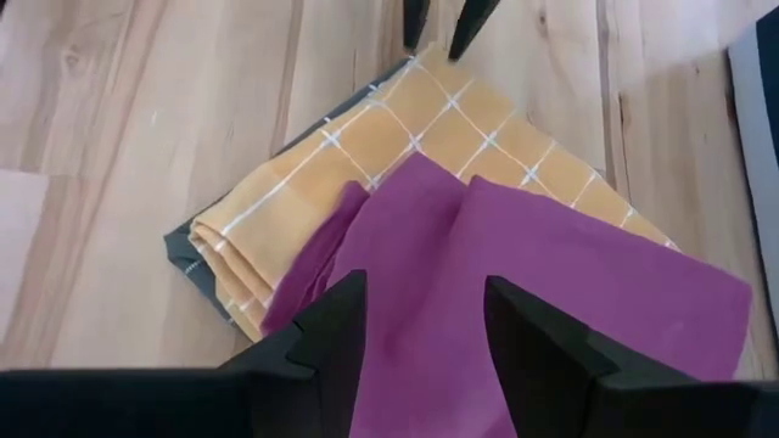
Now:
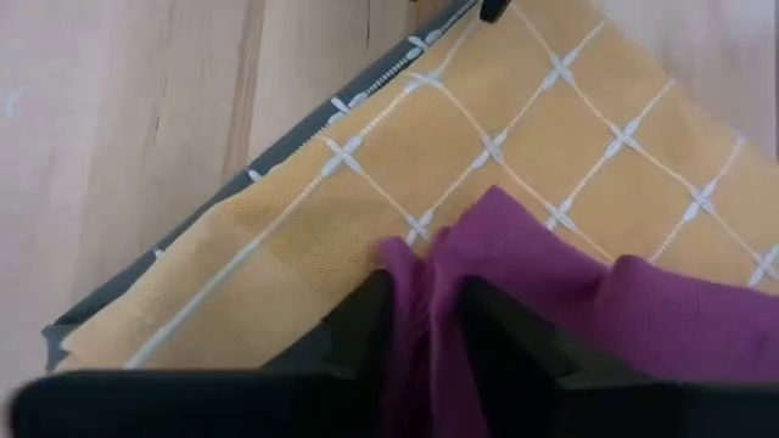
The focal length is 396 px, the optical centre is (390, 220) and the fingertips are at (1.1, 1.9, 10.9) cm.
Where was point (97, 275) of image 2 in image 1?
[199, 206]
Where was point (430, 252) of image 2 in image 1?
[375, 192]
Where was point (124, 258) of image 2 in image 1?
[214, 195]
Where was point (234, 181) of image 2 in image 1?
[275, 155]
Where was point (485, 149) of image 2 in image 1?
[410, 142]
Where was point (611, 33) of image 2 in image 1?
[480, 84]
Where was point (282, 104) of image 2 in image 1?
[300, 122]
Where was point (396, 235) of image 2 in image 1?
[355, 180]
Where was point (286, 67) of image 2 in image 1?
[301, 103]
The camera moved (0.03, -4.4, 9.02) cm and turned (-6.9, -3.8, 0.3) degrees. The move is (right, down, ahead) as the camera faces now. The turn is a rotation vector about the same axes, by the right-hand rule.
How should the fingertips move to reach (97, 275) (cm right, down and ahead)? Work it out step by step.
In image 1: (199, 206)
Lens distortion: small
With the camera's turn undone = (199, 206) rotated by (6.9, 3.8, -0.3) degrees = (228, 160)
Shift in x = 228 − 97 = 131 px
Pixels from centre = 228 − 390 = -162 px
Depth = (focal length × move right − pixels from centre × move ahead) ÷ shift = (396 × 0.03 − (-162) × 9.02) ÷ 131 = (11.88 − (-1461.24)) ÷ 131 = 1473.12 ÷ 131 = 11.2 cm
Right of the camera = (x − centre x) × depth ÷ focal length = (97 − 390) × 11.2 ÷ 396 = -8.3 cm
Down from the camera = (y − centre y) × depth ÷ focal length = (275 − 220) × 11.2 ÷ 396 = 1.6 cm
From the fingertips = (right, down, depth) − fingertips = (-8.3, 1.6, 11.2) − (1.1, 1.9, 10.9) = (-9.4, -0.3, 0.3) cm
Between the fingers? no
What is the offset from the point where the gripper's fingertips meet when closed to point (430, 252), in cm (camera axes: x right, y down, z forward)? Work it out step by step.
In image 1: (375, 192)
Lens distortion: small
With the camera's turn undone = (375, 192) rotated by (6.9, 3.8, -0.3) degrees = (401, 143)
Shift in y = 143 − 252 = -109 px
Pixels from centre = 143 − 220 = -77 px
Depth = (focal length × move down − pixels from centre × move ahead) ÷ shift = (396 × (-4.4) − (-77) × 9.02) ÷ (-109) = (-1742.4 − (-694.54)) ÷ (-109) = -1047.86 ÷ (-109) = 9.6 cm
Right of the camera = (x − centre x) × depth ÷ focal length = (430 − 390) × 9.6 ÷ 396 = 1.0 cm
Down from the camera = (y − centre y) × depth ÷ focal length = (252 − 220) × 9.6 ÷ 396 = 0.8 cm
From the fingertips = (right, down, depth) − fingertips = (1.0, 0.8, 9.6) − (1.1, 1.9, 10.9) = (-0.1, -1.1, -1.3) cm
Between the fingers? maybe
